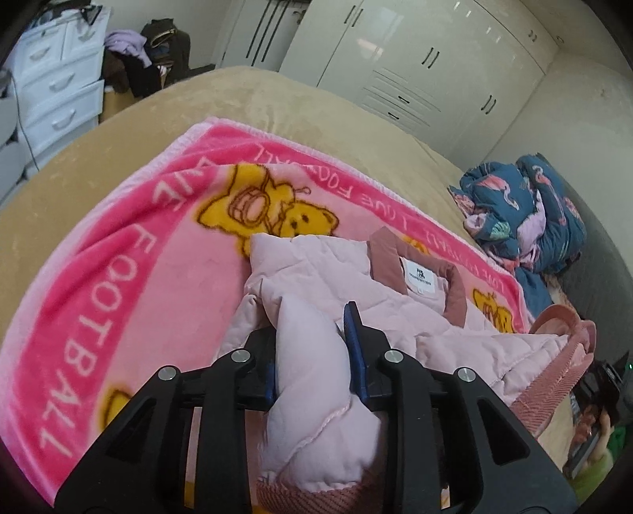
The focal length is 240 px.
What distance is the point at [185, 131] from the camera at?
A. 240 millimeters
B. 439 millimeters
B

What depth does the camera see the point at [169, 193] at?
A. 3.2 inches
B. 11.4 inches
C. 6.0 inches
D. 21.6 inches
B

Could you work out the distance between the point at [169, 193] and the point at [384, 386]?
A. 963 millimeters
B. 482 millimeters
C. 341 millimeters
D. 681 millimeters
C

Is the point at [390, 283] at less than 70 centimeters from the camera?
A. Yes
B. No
A

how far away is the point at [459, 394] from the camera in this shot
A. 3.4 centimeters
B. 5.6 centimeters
B

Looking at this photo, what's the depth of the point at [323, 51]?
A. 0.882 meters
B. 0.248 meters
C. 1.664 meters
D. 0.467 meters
C

